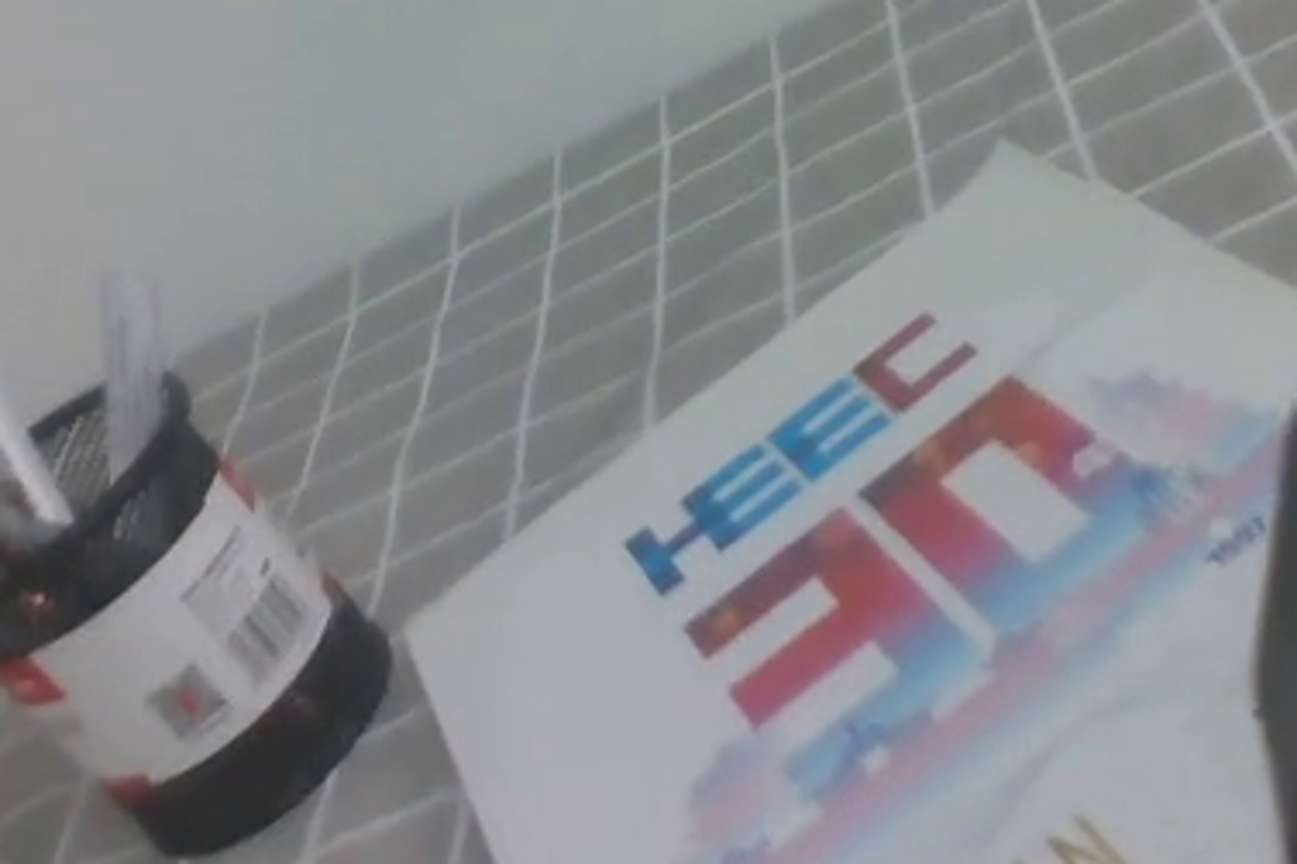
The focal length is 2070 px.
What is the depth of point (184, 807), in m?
0.54
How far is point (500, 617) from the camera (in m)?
0.53
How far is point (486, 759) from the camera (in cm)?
48.3
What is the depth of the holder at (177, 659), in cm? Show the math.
Real size ≈ 7.4 cm
Opposite edges: (56, 735), (259, 514)
Size in pixels = √((259 - 56)² + (735 - 514)²) = 300 px
Depth = focal length · real size / size in pixels = 2070 · 7.4 / 300 = 51.1 cm
